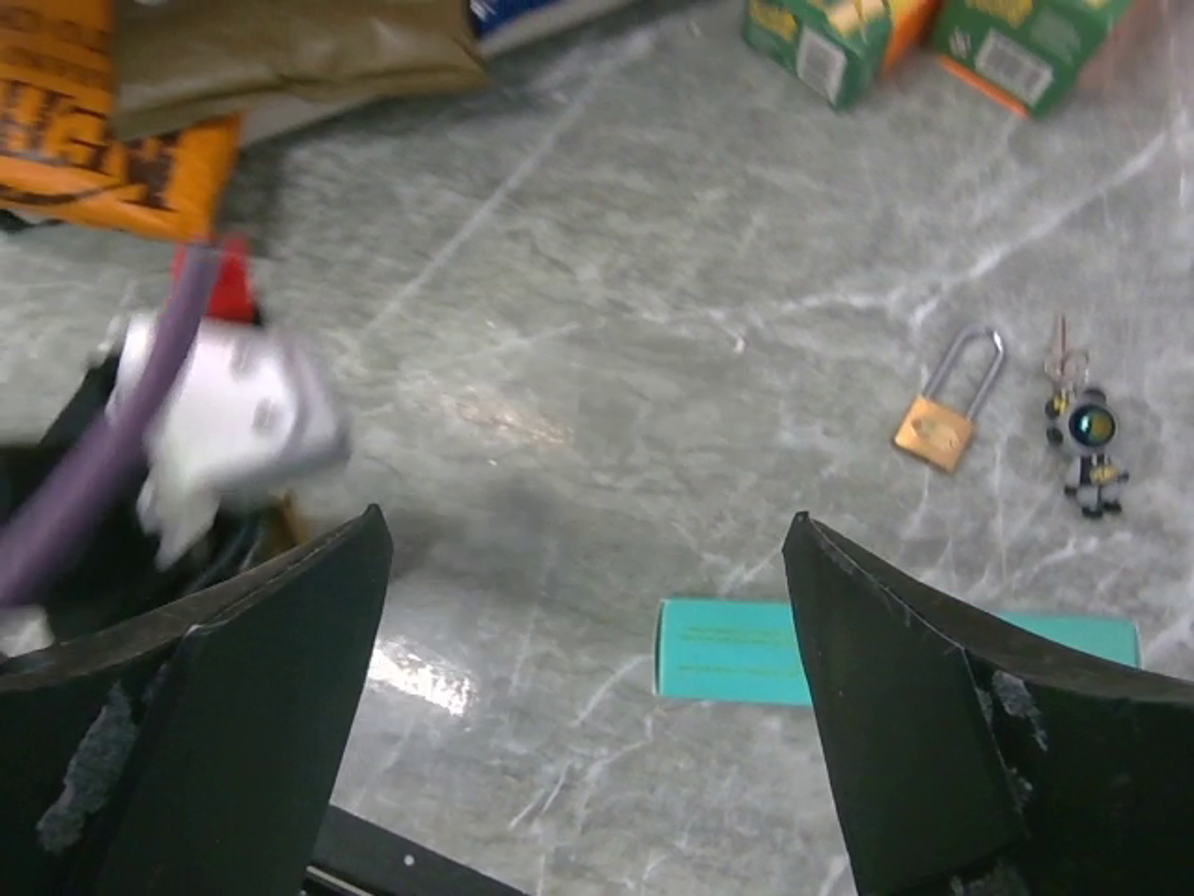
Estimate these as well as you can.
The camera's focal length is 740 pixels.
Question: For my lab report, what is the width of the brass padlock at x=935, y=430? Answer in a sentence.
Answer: The physical width of the brass padlock at x=935, y=430 comes out to 27 millimetres.

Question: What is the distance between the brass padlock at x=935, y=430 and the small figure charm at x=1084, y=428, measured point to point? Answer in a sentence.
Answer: The small figure charm at x=1084, y=428 lies at a distance from the brass padlock at x=935, y=430 of about 62 millimetres.

